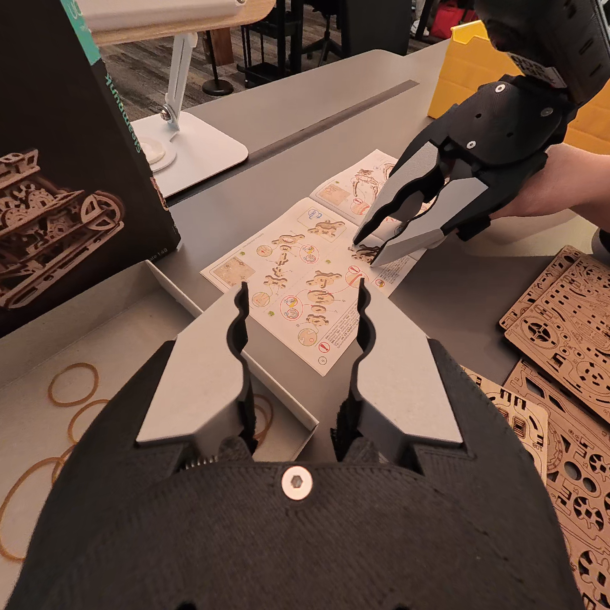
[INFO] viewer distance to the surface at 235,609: 37 mm.
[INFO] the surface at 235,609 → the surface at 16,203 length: 199 mm.
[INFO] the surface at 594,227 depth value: 305 mm.
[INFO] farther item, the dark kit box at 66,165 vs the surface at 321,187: The surface at 321,187.
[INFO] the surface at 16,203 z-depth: 135 mm.
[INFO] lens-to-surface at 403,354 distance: 85 mm.
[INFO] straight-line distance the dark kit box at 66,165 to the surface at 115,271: 82 mm.
